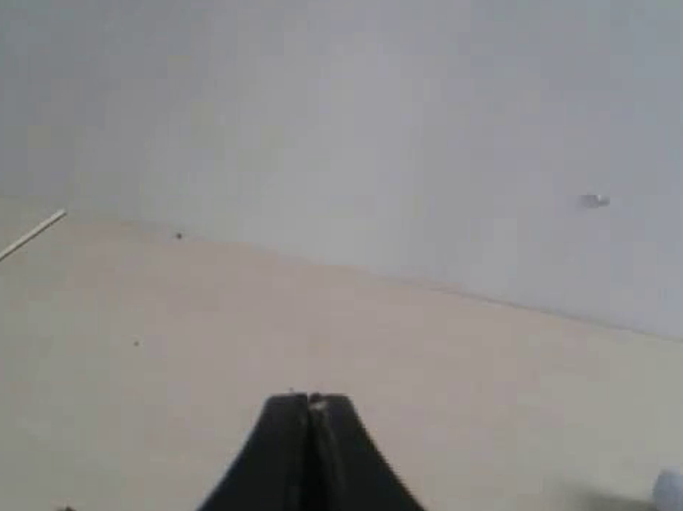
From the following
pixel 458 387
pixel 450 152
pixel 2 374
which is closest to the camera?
pixel 2 374

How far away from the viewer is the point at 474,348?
0.63 meters

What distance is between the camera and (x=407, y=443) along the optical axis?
0.50 m

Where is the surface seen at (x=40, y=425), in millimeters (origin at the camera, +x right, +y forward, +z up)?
(-192, 451, -109)

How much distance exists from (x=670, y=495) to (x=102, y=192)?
56.3 centimetres

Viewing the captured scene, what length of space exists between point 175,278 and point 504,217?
1.017 ft

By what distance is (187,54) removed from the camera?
0.64m

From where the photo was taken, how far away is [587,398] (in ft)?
1.93

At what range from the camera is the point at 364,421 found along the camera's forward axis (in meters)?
0.51

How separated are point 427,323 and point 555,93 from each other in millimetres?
226

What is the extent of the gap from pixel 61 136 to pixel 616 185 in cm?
52.3

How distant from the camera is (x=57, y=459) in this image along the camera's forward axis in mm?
428

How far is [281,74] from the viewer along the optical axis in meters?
0.64

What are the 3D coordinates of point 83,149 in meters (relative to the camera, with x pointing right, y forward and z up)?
(-0.257, 0.704, 0.106)

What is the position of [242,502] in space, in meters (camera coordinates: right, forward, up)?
(-0.011, 0.082, -0.028)

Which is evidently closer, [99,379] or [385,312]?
[99,379]

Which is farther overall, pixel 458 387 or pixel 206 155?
pixel 206 155

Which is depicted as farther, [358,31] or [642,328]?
[642,328]

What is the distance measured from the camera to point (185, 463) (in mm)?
443

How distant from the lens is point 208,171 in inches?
27.37

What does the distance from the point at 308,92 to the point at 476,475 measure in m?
0.35

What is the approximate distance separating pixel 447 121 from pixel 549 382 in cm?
23.8

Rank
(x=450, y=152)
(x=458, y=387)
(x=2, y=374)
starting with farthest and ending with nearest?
(x=450, y=152) > (x=458, y=387) > (x=2, y=374)
